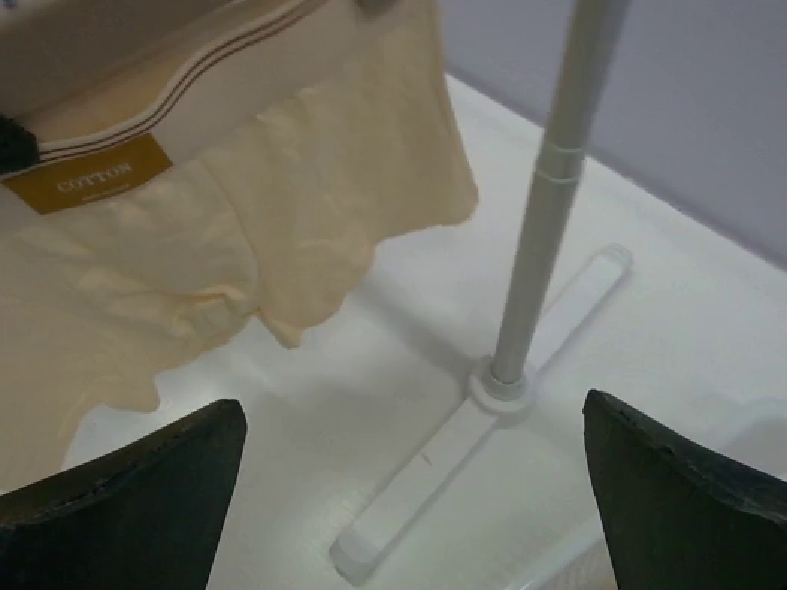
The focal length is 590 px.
### Identify whether the underwear at column 178, row 268 is left or right of the gripper in the image.
Left.

### If we only count the gripper's forward direction, how far is the underwear at column 178, row 268 from the fingertips?
14.3 cm.

